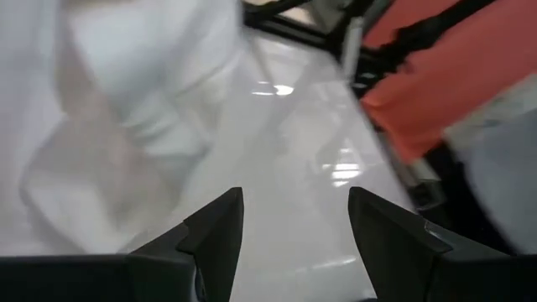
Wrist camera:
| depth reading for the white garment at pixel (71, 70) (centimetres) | 32.6 |
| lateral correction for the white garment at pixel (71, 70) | left |
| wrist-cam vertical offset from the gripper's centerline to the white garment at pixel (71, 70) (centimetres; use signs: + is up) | +3.8 |
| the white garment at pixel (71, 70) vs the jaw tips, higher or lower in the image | higher |
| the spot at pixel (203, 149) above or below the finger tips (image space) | above |
